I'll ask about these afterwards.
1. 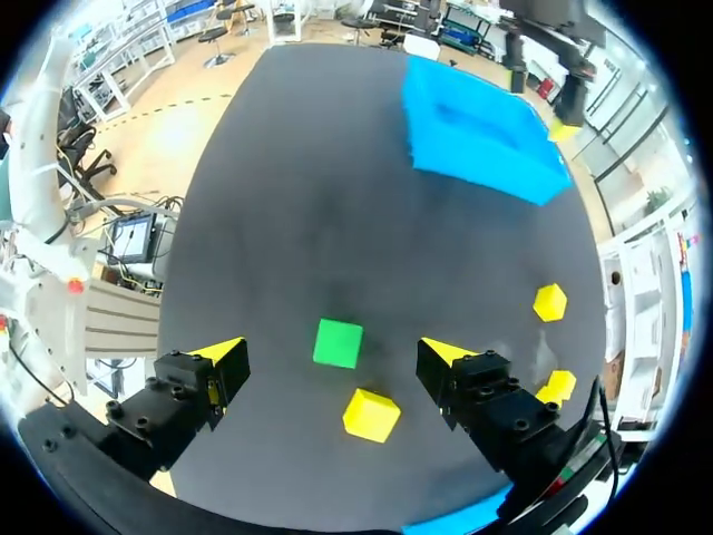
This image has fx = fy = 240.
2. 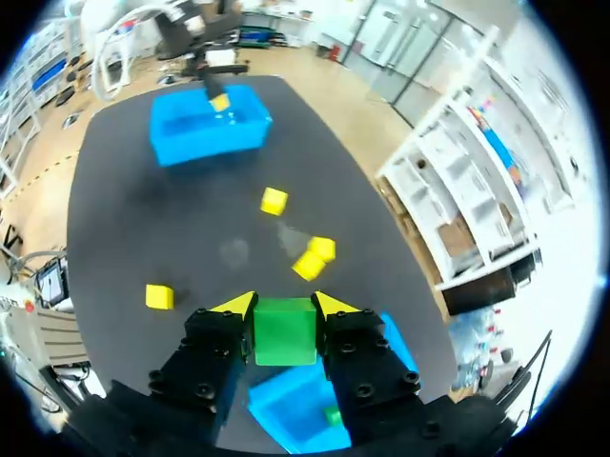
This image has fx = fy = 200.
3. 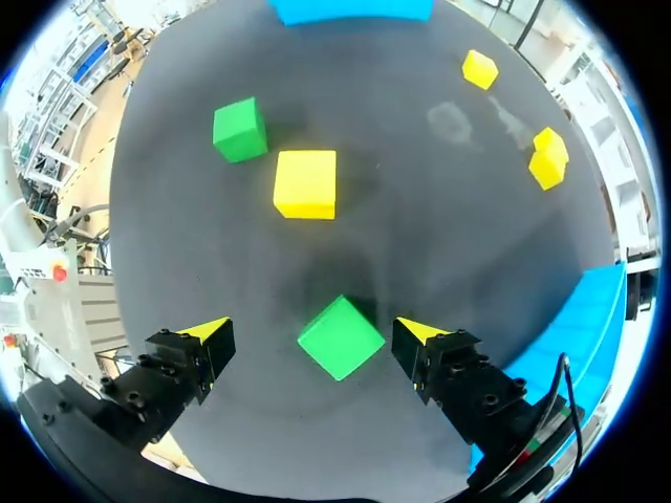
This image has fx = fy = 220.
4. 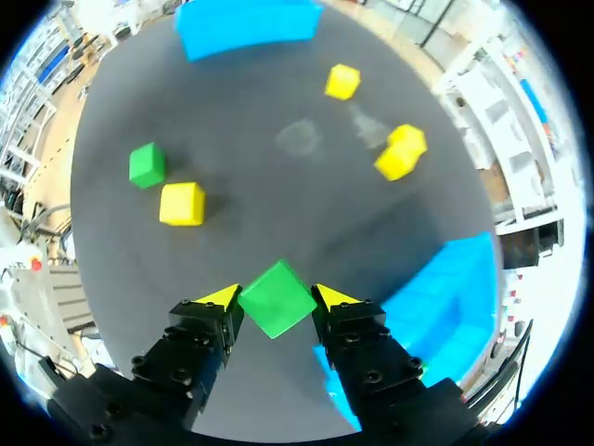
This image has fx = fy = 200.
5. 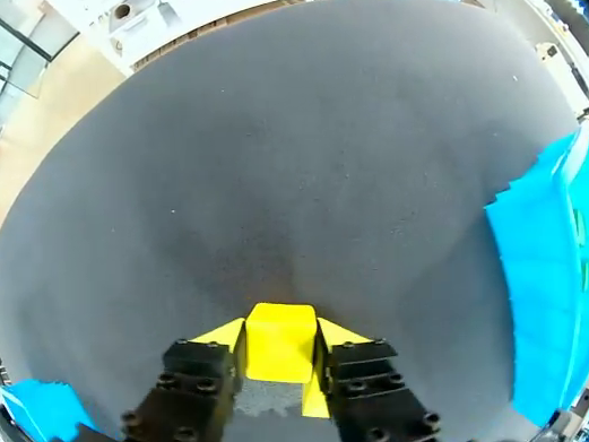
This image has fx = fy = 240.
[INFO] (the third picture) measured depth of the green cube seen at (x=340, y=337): 88mm.
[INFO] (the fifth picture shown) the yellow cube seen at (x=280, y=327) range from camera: 96mm.
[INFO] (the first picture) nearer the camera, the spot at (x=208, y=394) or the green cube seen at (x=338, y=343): The spot at (x=208, y=394).
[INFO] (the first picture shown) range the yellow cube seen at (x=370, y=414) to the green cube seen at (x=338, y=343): 56mm.
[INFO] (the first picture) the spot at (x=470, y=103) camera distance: 269mm.
